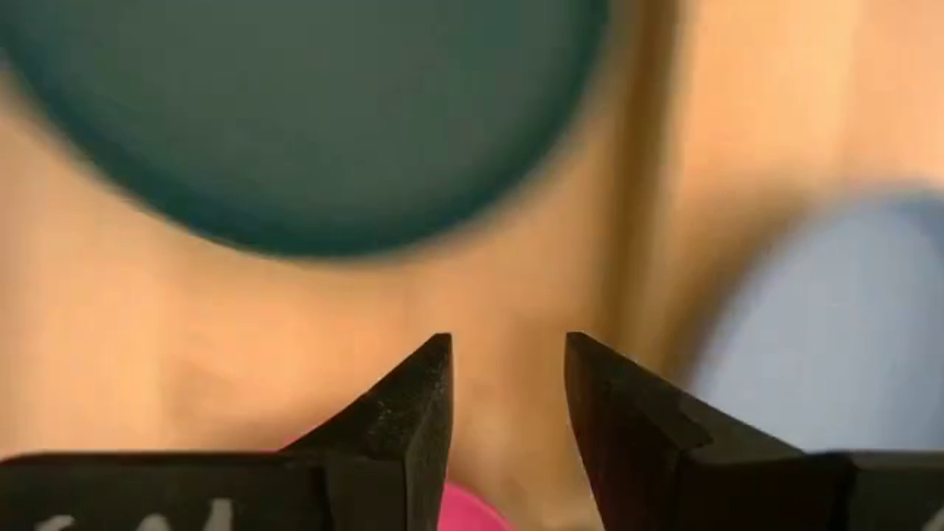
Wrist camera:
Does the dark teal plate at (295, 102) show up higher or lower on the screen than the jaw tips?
Higher

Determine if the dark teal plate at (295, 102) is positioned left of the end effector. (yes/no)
Yes

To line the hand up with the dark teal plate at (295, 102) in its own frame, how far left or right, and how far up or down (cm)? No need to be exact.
Left: 7 cm, then up: 5 cm

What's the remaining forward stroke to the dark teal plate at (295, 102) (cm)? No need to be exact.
8 cm

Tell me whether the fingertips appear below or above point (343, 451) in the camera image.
Above

